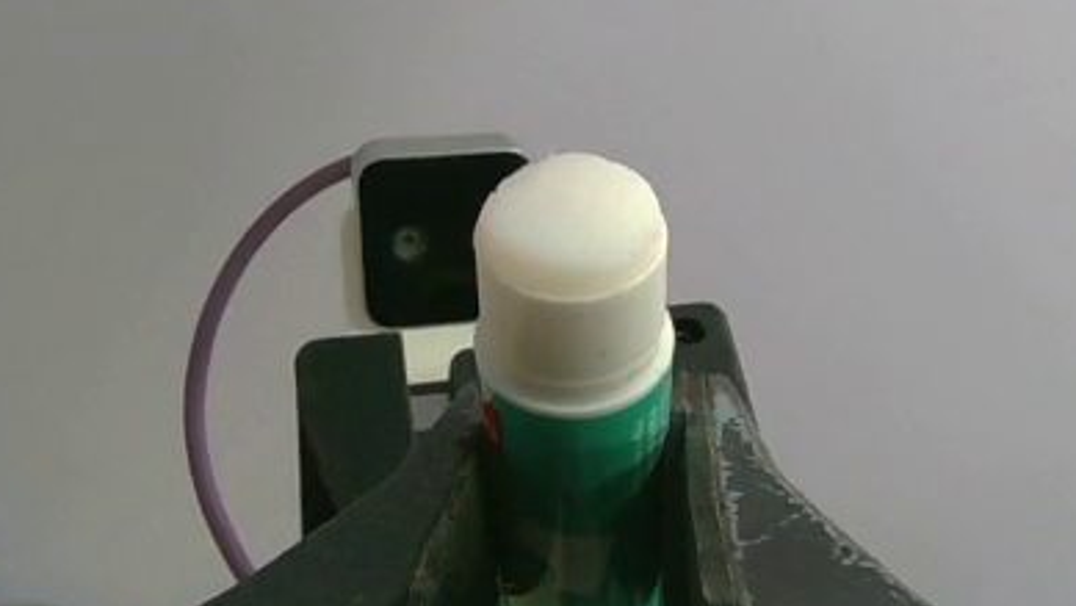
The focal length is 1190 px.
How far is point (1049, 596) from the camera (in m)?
0.798
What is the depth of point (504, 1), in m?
0.719
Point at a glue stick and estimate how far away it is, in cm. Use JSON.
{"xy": [573, 341], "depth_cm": 10.5}
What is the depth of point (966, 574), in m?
0.789
